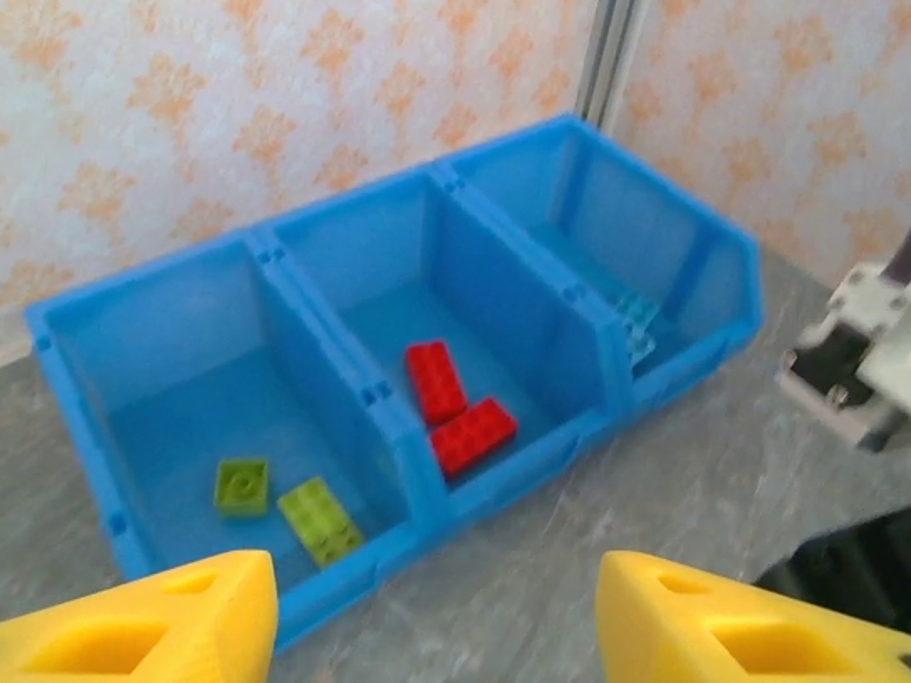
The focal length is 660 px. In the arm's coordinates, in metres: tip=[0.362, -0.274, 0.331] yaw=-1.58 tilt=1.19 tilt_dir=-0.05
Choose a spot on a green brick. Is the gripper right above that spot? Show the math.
Green brick: at (324, 529)
Going straight down, the gripper lands: below the picture
Offset right in the picture ≈ -0.048 m
Offset up in the picture ≈ 0.155 m
Picture right, in the arm's axes = (cos(yaw), sin(yaw)) = (cos(-1.58), sin(-1.58)) = (-0.009, -1.000)
Picture up, in the arm's axes = (-sin(yaw), cos(yaw)) = (1.000, -0.009)
Move = offset right × picture right + offset up × picture up = -0.048 × (-0.009, -1.000) + 0.155 × (1.000, -0.009) = (0.155, 0.047) m
Goal = tip + move = (0.362, -0.274) + (0.155, 0.047) = (0.517, -0.227) m
Length of the move = √(0.155² + 0.047²) = 0.162 m
Lined up (within 0.02 m)? 0.162 ≥ 0.02, so no
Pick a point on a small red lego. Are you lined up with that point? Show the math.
Small red lego: at (428, 361)
Going straight down, the gripper lands: below the picture
Offset right in the picture ≈ 0.017 m
Offset up in the picture ≈ 0.288 m
Picture right, in the arm's axes = (cos(yaw), sin(yaw)) = (cos(-1.58), sin(-1.58)) = (-0.009, -1.000)
Picture up, in the arm's axes = (-sin(yaw), cos(yaw)) = (1.000, -0.009)
Move = offset right × picture right + offset up × picture up = 0.017 × (-0.009, -1.000) + 0.288 × (1.000, -0.009) = (0.288, -0.020) m
Goal = tip + move = (0.362, -0.274) + (0.288, -0.020) = (0.650, -0.294) m
Length of the move = √(0.288² + (-0.020)²) = 0.289 m
Lined up (within 0.02 m)? 0.289 ≥ 0.02, so no
